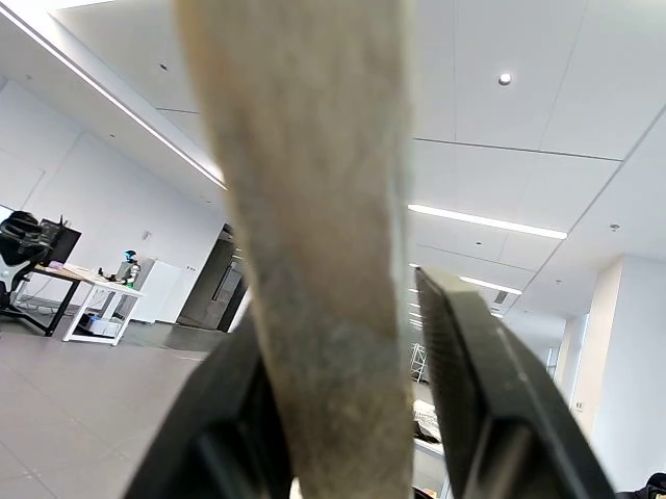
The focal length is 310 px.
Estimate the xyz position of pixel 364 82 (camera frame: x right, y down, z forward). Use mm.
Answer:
(3, -26, 44)

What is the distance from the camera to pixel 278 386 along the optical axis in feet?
0.193

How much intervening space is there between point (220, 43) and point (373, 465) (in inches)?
3.02

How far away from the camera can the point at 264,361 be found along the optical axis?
0.193 ft

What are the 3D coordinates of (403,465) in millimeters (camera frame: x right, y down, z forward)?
(12, 40, 64)

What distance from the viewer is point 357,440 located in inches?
2.43

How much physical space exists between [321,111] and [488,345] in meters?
0.050

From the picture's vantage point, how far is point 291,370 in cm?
5.8

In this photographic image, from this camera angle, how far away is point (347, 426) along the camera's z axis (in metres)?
0.061

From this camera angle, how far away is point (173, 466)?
4.8cm

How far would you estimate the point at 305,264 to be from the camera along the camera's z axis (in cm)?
5.3

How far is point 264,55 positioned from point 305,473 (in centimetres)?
7.4

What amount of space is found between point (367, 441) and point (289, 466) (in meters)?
0.017

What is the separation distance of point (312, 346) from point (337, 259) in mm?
17

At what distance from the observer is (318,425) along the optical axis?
0.200 ft

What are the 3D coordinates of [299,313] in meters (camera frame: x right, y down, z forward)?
(-0.008, 0.008, 0.056)

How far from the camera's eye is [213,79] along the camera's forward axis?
4.5 centimetres
